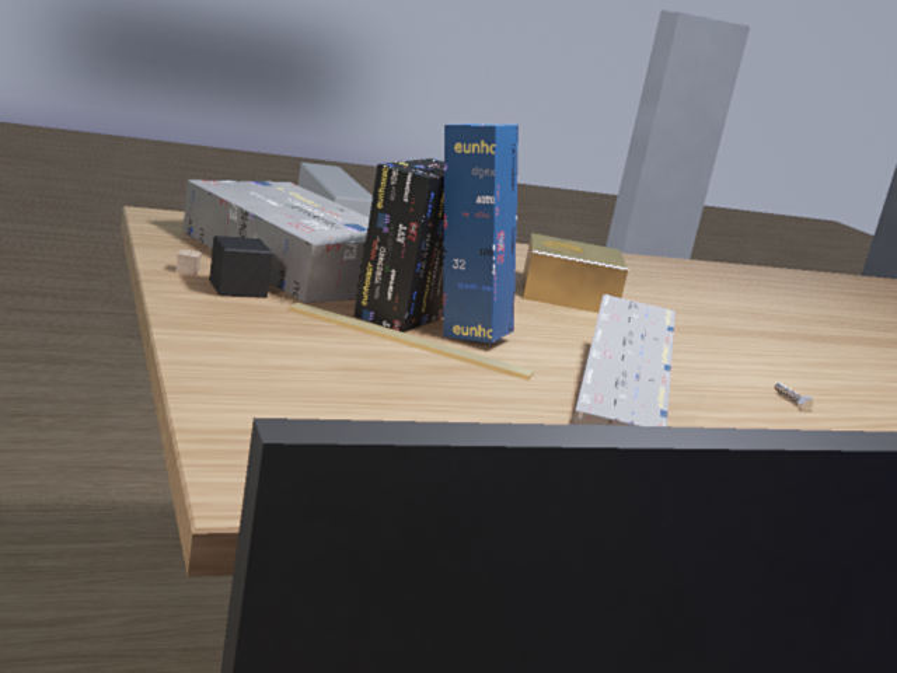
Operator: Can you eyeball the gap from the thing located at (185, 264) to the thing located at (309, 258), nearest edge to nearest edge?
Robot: 5.0cm
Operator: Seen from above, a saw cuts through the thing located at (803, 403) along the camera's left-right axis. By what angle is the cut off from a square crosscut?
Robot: 26°
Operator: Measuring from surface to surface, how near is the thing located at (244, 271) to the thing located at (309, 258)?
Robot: 1.5cm
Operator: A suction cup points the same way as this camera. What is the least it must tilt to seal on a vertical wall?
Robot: 18°
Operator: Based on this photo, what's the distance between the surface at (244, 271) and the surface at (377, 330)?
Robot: 13.4cm
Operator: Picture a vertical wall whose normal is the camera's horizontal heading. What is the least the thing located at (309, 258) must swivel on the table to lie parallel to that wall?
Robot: 49°
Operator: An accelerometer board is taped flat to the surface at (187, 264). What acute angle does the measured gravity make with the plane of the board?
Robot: 1°
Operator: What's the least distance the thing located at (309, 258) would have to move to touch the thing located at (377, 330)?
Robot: 1.5cm
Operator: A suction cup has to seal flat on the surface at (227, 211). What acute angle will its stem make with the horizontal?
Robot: 1°
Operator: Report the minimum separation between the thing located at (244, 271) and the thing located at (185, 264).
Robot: 1.8cm
